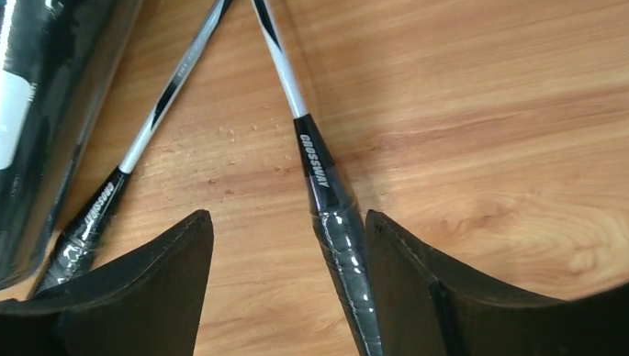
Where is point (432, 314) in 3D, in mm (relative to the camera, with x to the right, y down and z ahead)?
(23, 27, 80)

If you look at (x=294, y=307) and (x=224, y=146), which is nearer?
(x=224, y=146)

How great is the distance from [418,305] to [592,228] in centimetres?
19.0

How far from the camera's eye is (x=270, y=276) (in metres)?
0.239

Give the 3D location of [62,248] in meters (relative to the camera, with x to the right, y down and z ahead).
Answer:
(-0.142, 0.040, 0.213)

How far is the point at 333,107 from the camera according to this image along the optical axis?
0.681ft

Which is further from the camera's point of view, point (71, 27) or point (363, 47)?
point (363, 47)

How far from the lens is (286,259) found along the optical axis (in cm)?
23.5

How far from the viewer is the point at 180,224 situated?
12.6 centimetres

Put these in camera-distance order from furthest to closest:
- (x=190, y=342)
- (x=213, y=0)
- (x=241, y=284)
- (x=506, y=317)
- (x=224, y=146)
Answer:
(x=241, y=284)
(x=224, y=146)
(x=213, y=0)
(x=190, y=342)
(x=506, y=317)

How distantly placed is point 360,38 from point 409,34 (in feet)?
0.080

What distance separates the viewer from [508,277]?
0.237 metres

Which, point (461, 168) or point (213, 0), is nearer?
point (213, 0)

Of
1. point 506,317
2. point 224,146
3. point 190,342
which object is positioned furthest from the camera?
point 224,146

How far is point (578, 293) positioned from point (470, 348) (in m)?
0.222

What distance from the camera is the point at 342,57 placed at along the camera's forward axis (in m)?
0.200

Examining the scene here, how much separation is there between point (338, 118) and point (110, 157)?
13.1 centimetres

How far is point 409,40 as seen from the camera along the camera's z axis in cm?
19.7

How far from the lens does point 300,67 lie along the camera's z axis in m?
0.202

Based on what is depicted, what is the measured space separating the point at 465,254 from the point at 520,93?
9.3 cm

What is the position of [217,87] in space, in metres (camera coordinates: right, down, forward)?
(-0.052, -0.048, 0.205)

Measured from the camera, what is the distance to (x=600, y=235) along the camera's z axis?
22.8 centimetres

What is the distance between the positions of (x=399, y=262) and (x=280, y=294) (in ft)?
0.512
